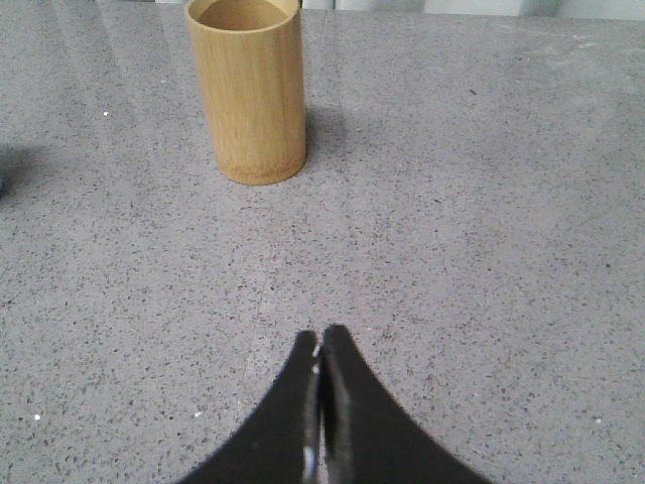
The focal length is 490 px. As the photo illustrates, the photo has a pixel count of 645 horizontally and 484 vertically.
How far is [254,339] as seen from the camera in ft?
1.015

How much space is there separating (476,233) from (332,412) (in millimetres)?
306

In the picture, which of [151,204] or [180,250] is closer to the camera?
[180,250]

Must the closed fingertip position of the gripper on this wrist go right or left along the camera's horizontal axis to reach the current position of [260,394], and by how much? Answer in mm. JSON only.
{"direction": "left", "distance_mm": 36}

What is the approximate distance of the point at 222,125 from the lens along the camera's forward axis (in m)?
0.365

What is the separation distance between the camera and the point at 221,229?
1.229 feet

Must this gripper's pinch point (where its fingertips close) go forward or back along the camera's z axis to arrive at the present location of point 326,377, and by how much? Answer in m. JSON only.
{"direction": "back", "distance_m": 0.025}

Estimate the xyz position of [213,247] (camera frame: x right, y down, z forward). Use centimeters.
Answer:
(-7.7, 1.3, 36.3)

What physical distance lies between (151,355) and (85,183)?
184mm

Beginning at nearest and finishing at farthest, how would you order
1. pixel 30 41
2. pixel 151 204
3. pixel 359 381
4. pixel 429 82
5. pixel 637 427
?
1. pixel 359 381
2. pixel 637 427
3. pixel 151 204
4. pixel 429 82
5. pixel 30 41

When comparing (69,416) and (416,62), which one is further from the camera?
(416,62)

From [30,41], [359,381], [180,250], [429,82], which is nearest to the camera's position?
[359,381]

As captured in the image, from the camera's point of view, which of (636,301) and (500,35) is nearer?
(636,301)

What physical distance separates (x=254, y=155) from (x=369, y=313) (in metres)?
0.153

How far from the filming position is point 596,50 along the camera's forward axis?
1.864ft

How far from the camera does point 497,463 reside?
0.258m

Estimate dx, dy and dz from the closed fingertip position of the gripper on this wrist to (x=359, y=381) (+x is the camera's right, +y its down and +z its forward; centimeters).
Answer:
(0.4, -0.5, -2.9)

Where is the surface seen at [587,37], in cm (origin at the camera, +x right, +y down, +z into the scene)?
(31.6, -22.7, 59.0)

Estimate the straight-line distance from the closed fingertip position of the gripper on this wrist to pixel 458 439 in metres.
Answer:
0.184

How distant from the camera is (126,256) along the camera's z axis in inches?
14.05

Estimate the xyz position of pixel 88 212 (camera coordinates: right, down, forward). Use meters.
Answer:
(-0.180, -0.014, 0.388)

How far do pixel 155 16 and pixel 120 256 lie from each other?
40.6cm

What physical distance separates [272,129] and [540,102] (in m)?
0.286

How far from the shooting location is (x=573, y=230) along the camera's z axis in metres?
0.373

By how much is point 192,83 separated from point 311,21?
0.636ft

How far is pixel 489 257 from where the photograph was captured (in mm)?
355

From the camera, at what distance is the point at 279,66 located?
0.342 meters
